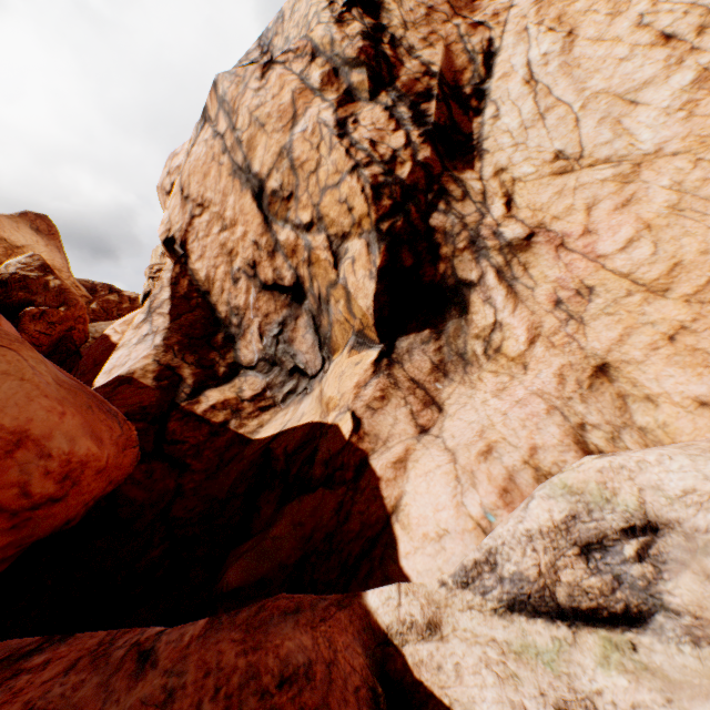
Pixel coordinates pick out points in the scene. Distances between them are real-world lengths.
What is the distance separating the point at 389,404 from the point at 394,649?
18.2 ft

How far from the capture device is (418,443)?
8.42 metres

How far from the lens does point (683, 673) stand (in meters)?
3.65

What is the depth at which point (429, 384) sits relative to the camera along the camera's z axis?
10.1m

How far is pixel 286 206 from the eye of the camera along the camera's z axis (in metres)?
13.6

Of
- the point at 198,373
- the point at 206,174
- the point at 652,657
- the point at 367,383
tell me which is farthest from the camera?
the point at 206,174

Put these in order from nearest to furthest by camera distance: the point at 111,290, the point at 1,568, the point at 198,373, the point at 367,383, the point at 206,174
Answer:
the point at 1,568 → the point at 367,383 → the point at 198,373 → the point at 206,174 → the point at 111,290

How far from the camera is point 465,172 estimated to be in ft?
39.2

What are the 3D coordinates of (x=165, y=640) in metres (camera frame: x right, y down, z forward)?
(-1.98, 2.99, 3.72)

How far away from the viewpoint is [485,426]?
7.98m

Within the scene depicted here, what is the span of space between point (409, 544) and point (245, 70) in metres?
18.3

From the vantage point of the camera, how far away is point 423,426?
9.20 meters

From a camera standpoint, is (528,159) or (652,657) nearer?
(652,657)

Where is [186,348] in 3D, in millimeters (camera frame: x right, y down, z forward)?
(-7120, -258, 15039)

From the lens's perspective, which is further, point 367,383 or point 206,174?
point 206,174

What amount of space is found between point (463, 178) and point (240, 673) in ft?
42.4

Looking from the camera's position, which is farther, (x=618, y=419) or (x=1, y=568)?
(x=618, y=419)

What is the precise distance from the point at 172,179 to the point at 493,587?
24797 mm

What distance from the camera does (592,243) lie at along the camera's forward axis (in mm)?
9312

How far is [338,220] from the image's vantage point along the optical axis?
12.1 metres

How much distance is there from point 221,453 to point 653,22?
19.5 metres

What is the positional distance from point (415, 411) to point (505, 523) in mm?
4631

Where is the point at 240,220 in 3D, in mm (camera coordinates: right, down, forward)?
(-4950, -5811, 15305)
